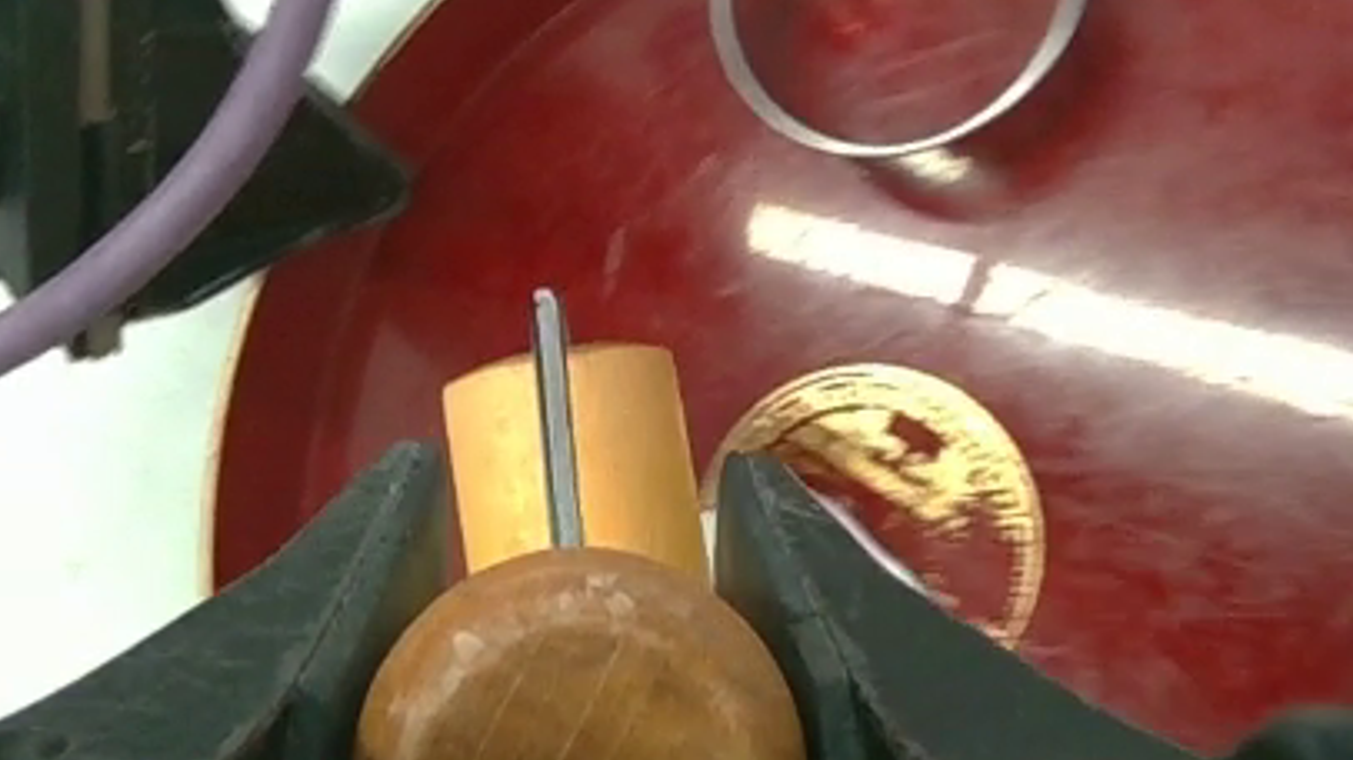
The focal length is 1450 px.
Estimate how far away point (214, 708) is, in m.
0.081
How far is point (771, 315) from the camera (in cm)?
31.3
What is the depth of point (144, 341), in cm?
39.4
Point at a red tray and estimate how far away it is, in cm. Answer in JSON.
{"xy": [1271, 368], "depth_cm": 26.7}
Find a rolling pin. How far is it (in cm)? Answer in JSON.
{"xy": [574, 728], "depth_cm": 8.9}
